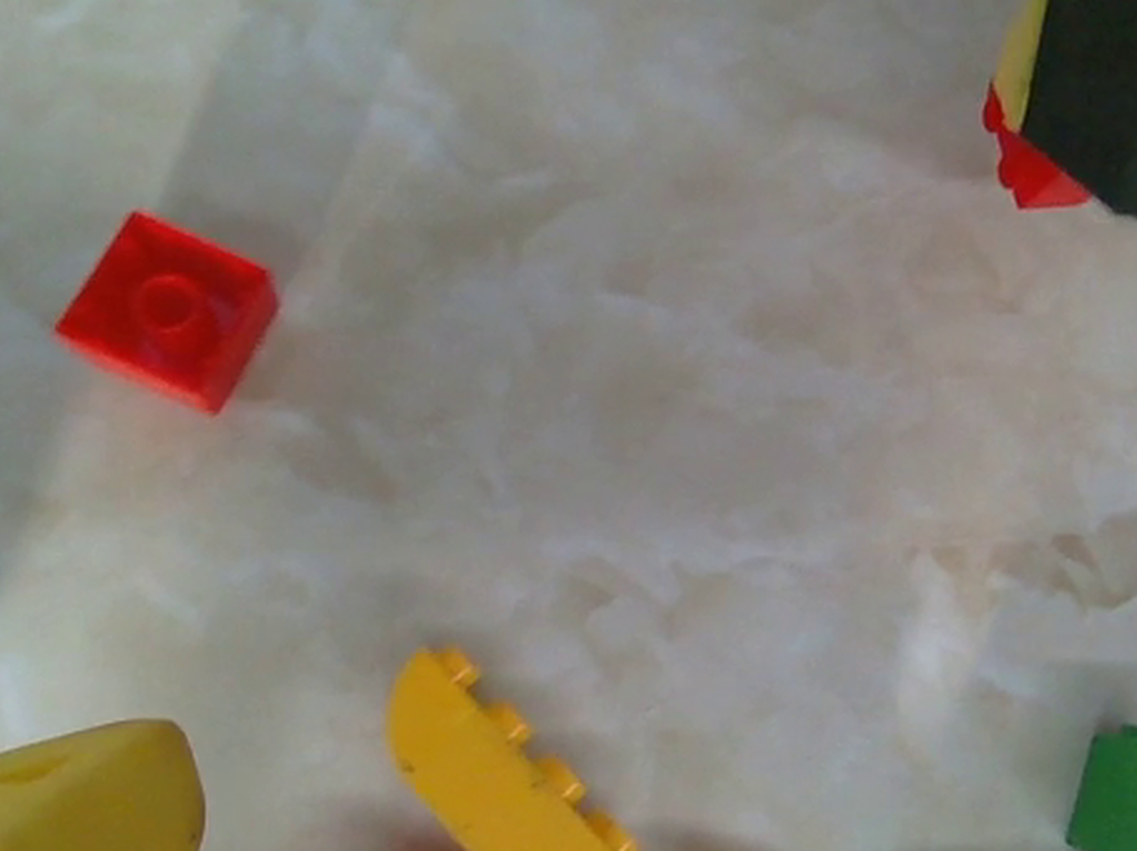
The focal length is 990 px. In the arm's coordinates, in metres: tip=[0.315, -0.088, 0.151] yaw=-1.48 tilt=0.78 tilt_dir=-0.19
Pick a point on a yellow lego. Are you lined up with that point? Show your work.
Yellow lego: at (509, 807)
Going straight down, the gripper lands at: (537, 746)
Offset right in the picture ≈ -0.005 m
Offset up in the picture ≈ -0.011 m
Picture right, in the arm's axes = (cos(yaw), sin(yaw)) = (cos(-1.48), sin(-1.48)) = (0.091, -0.996)
Picture up, in the arm's axes = (-sin(yaw), cos(yaw)) = (0.996, 0.091)
Move = offset right * picture right + offset up * picture up = -0.005 * (0.091, -0.996) + (-0.011) * (0.996, 0.091) = (-0.011, 0.004) m
Goal = tip + move = (0.315, -0.088) + (-0.011, 0.004) = (0.304, -0.084) m
Distance to move = sqrt((-0.011)^2 + 0.004^2) = 0.012 m
Lined up (within 0.02 m)? 0.012 < 0.02, so yes
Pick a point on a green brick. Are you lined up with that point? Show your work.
Green brick: at (1123, 824)
Going straight down, the gripper lands at: (537, 746)
Offset right in the picture ≈ 0.141 m
Offset up in the picture ≈ -0.018 m
Picture right, in the arm's axes = (cos(yaw), sin(yaw)) = (cos(-1.48), sin(-1.48)) = (0.091, -0.996)
Picture up, in the arm's axes = (-sin(yaw), cos(yaw)) = (0.996, 0.091)
Move = offset right * picture right + offset up * picture up = 0.141 * (0.091, -0.996) + (-0.018) * (0.996, 0.091) = (-0.005, -0.142) m
Goal = tip + move = (0.315, -0.088) + (-0.005, -0.142) = (0.310, -0.230) m
Distance to move = sqrt((-0.005)^2 + (-0.142)^2) = 0.142 m
Lined up (within 0.02 m)? 0.142 >= 0.02, so no
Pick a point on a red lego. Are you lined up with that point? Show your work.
Red lego: at (171, 311)
Going straight down, the gripper lands at: (537, 746)
Offset right in the picture ≈ -0.080 m
Offset up in the picture ≈ 0.087 m
Picture right, in the arm's axes = (cos(yaw), sin(yaw)) = (cos(-1.48), sin(-1.48)) = (0.091, -0.996)
Picture up, in the arm's axes = (-sin(yaw), cos(yaw)) = (0.996, 0.091)
Move = offset right * picture right + offset up * picture up = -0.080 * (0.091, -0.996) + 0.087 * (0.996, 0.091) = (0.079, 0.088) m
Goal = tip + move = (0.315, -0.088) + (0.079, 0.088) = (0.394, 0.000) m
Distance to move = sqrt(0.079^2 + 0.088^2) = 0.118 m
Lined up (within 0.02 m)? 0.118 >= 0.02, so no
